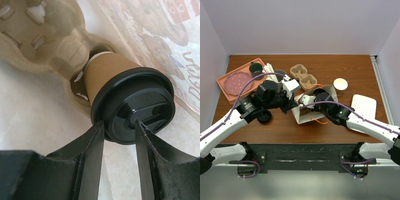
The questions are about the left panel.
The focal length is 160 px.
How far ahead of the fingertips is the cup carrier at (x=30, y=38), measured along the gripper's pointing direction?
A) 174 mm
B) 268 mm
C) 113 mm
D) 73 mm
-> C)
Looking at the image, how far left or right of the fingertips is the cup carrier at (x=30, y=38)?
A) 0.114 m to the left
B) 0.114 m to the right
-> A)
